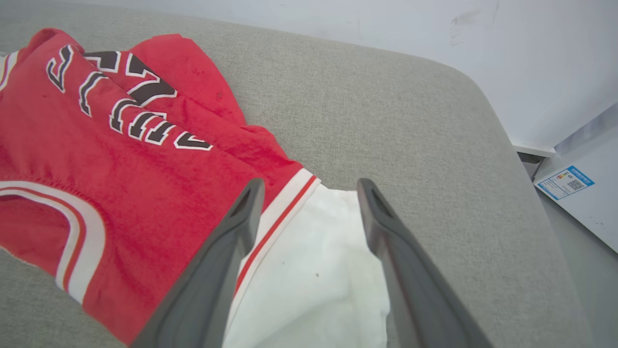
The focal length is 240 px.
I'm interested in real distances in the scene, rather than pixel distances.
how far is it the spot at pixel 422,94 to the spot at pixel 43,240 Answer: 39.3cm
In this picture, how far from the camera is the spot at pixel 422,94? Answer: 31.0cm
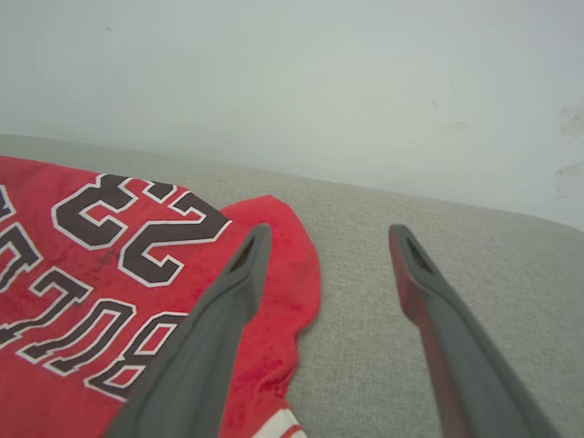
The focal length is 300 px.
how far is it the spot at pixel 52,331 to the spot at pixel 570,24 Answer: 65.8cm
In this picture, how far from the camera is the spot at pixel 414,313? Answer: 8.0cm
